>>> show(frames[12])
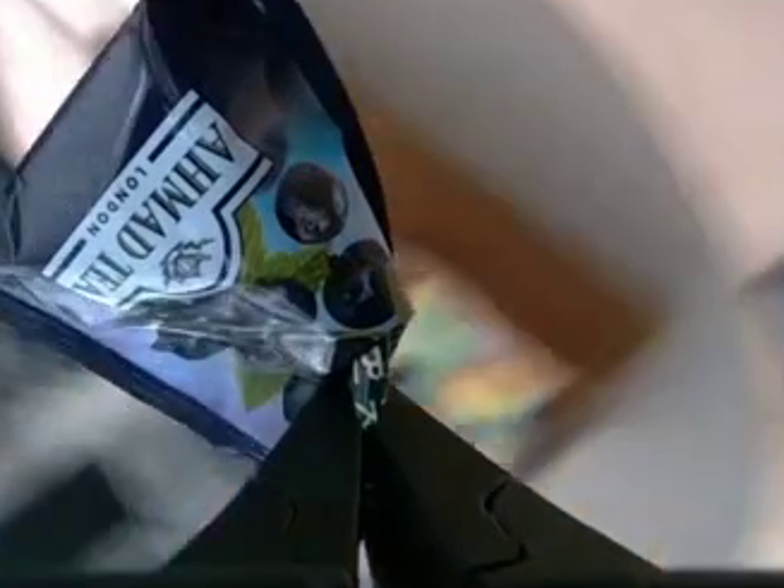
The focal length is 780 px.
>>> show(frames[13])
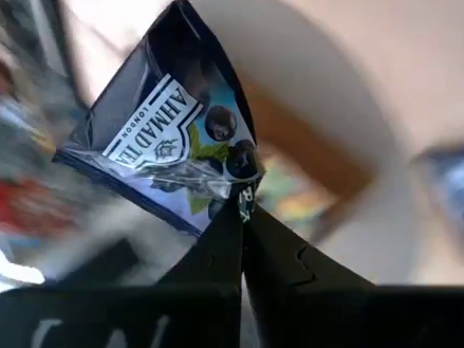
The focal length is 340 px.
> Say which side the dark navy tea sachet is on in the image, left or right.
left
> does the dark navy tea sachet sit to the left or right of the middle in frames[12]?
left
